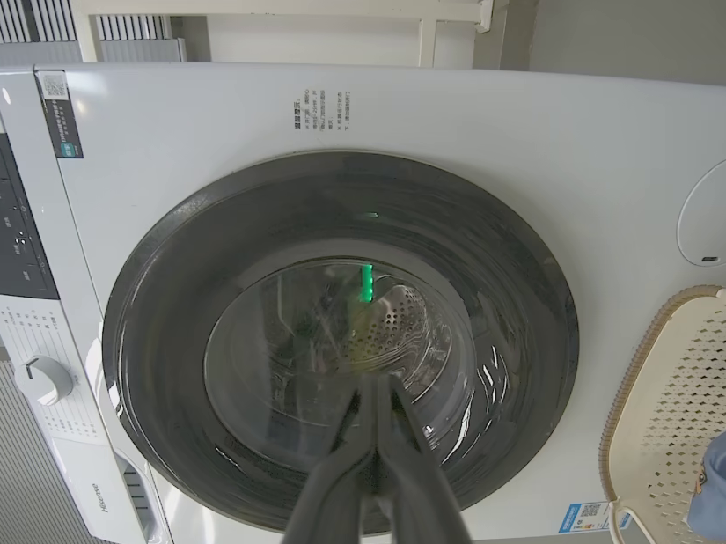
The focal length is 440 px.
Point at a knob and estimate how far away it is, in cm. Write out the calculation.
Position in the image: (44, 380)
Edges: (28, 360), (59, 400)
Size in the image = √((59 − 28)² + (400 − 360)²) = 51 px
Real size ≈ 5.0 cm
Depth = focal length × real size ÷ size in the image = 440 × 5.0 ÷ 51 = 43.1 cm
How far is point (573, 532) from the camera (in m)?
0.60
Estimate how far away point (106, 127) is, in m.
0.34
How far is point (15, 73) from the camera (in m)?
0.32
